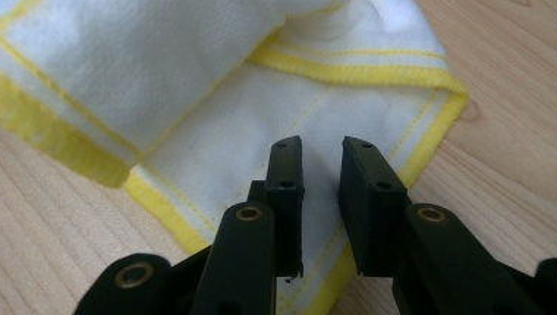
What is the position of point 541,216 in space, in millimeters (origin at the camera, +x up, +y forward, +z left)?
(-21, 109, -93)

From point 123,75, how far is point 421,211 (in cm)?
8.2

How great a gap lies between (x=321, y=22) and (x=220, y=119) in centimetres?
5.2

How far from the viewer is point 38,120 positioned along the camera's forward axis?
70 mm

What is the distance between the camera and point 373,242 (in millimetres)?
74

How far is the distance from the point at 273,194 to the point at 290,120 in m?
0.039

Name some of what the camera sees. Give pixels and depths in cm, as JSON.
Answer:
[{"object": "cloth", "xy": [200, 56], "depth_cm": 10.1}]

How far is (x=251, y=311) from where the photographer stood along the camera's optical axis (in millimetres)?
47

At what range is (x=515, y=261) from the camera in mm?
105

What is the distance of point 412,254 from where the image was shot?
0.209 ft

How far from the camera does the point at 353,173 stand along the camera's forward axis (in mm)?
82

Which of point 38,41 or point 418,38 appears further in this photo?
point 418,38

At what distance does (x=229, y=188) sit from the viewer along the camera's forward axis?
9.7 centimetres

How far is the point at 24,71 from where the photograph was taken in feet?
0.246

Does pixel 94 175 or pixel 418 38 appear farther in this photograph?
pixel 418 38

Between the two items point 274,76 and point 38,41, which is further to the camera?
point 274,76

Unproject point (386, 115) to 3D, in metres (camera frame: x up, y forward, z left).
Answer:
(0.014, 0.105, -0.036)

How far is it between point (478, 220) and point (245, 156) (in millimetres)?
84
